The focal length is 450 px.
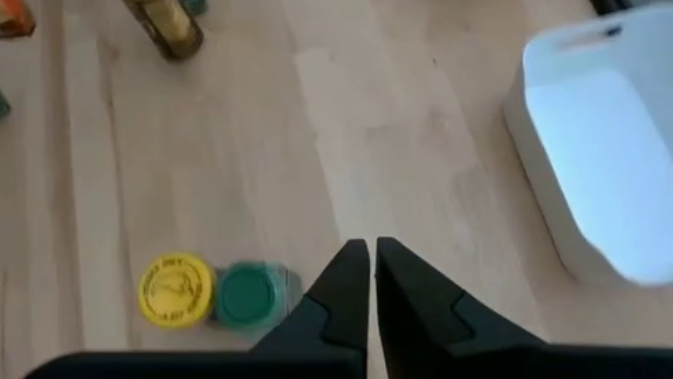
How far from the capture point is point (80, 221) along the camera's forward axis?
0.405m

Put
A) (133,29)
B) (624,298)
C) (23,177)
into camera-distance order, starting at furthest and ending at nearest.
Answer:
(133,29) → (23,177) → (624,298)

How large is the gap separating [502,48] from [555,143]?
107 mm

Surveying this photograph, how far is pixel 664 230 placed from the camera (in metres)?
0.374

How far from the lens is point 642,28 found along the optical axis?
0.357 meters

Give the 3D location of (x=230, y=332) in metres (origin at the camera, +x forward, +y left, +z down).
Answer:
(0.370, 0.088, 0.120)

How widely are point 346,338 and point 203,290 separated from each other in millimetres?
237

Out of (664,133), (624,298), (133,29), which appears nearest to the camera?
(624,298)

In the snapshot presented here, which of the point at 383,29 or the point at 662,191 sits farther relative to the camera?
the point at 383,29

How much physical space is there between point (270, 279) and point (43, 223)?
0.269 metres

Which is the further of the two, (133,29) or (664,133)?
(133,29)

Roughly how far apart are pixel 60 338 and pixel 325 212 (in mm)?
253

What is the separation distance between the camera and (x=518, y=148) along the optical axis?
15.50 inches

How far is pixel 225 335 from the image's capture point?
370 mm

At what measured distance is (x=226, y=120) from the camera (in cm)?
42.6

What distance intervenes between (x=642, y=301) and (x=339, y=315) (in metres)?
0.390

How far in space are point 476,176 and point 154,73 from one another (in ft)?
1.092

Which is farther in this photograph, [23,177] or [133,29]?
[133,29]

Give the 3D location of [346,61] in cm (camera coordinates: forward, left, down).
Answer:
(43.9, -0.9, -12.7)

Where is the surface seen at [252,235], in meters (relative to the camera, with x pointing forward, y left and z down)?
(0.393, 0.074, 0.041)

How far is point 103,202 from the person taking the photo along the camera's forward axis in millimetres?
409

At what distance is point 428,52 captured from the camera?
43.6cm

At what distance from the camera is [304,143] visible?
1.363 feet
